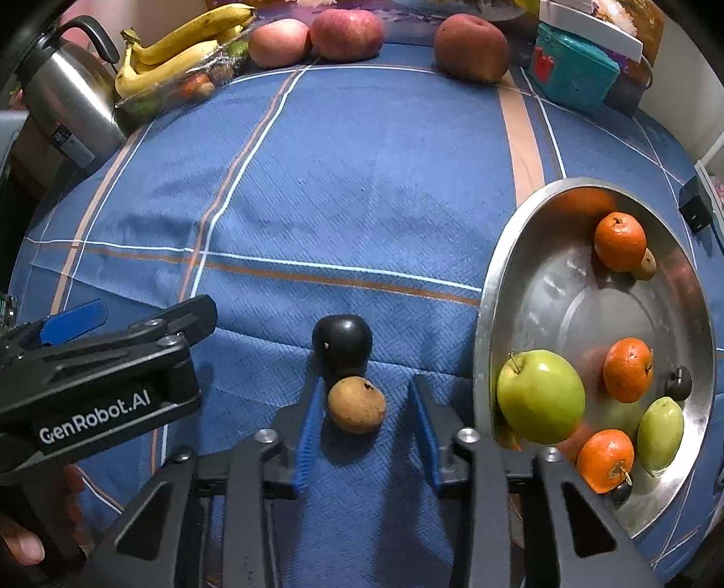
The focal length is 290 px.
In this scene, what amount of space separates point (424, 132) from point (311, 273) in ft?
0.430

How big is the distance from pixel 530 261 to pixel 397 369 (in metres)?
0.093

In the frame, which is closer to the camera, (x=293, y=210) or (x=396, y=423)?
(x=396, y=423)

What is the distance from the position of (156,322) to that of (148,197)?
18.5cm

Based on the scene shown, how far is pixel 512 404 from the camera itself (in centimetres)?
10.0

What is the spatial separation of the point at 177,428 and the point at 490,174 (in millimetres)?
256

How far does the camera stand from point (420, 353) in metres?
0.134

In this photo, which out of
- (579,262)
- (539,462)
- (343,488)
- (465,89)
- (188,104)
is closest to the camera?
(539,462)

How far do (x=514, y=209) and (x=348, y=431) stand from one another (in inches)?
6.17

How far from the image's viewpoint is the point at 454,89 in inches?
7.76

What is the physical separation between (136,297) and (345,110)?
0.215m

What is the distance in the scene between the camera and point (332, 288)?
148 mm

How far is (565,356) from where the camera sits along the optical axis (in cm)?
12.7

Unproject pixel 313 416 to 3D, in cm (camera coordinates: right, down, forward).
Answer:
(-1.7, 4.2, 9.1)

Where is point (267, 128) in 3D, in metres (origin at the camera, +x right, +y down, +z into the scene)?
(-0.078, -0.139, 0.198)

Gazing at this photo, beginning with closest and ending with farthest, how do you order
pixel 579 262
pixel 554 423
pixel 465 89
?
pixel 554 423 < pixel 579 262 < pixel 465 89

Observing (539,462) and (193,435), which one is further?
(193,435)

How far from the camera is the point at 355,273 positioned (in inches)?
5.84

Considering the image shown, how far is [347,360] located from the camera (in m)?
0.121

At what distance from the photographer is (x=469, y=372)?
12.8 centimetres

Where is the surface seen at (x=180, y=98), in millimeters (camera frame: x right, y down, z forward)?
(-217, -240, 228)

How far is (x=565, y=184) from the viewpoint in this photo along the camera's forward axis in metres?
0.123

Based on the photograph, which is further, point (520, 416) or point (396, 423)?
point (396, 423)
